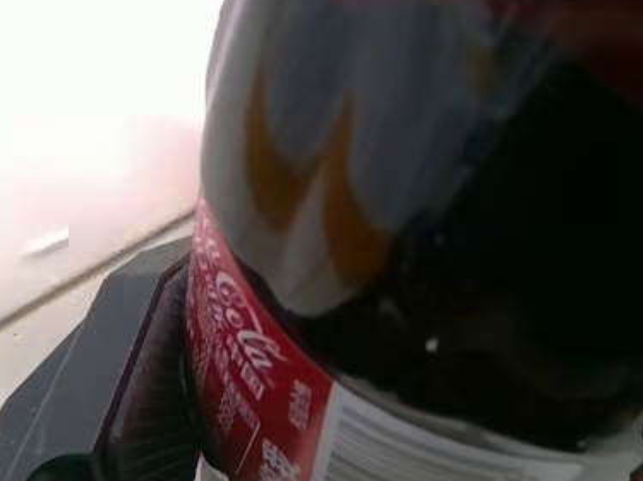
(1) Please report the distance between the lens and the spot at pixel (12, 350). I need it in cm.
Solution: 14.5 cm.
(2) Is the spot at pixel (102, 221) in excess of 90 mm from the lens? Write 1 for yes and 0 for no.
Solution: 1
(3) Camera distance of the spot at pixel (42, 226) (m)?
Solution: 0.161 m.
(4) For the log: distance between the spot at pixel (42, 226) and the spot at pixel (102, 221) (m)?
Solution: 0.014 m.
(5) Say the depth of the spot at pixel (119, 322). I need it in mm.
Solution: 70 mm.
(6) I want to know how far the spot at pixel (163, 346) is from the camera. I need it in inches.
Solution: 2.8 in.
